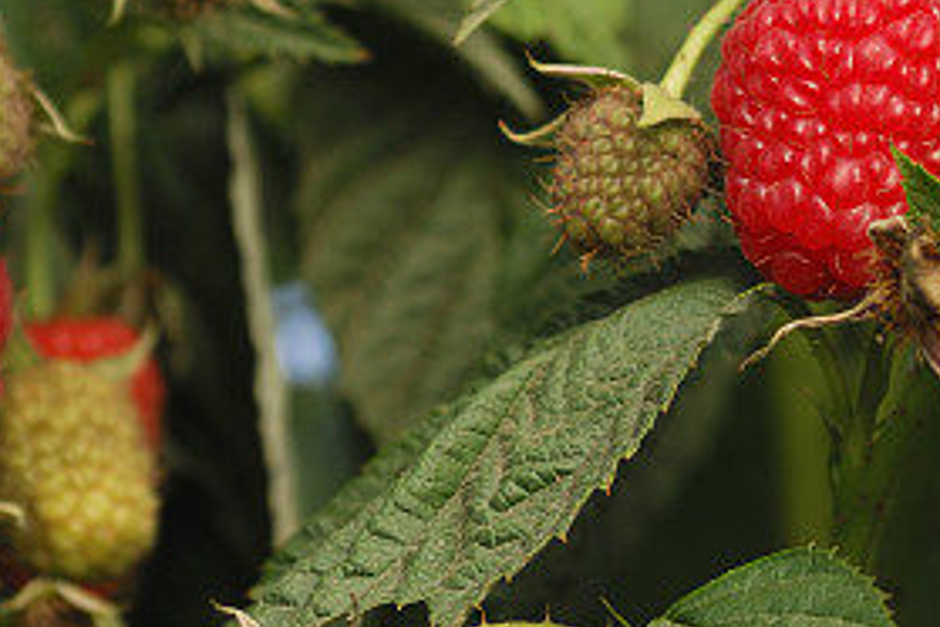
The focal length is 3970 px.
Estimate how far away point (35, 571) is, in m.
0.290
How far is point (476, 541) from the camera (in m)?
0.248
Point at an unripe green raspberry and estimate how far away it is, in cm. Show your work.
Position in the image: (75, 470)
Edges: (45, 362), (102, 578)
Apparent span = sqrt((102 - 45)^2 + (578 - 362)^2) = 223 px
Real span ≈ 1.6 cm
Distance = focal length * real span / apparent span = 3970 * 1.6 / 223 = 28.5 cm
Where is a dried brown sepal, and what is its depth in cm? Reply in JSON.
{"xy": [928, 298], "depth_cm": 24.1}
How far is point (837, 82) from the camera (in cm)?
24.7
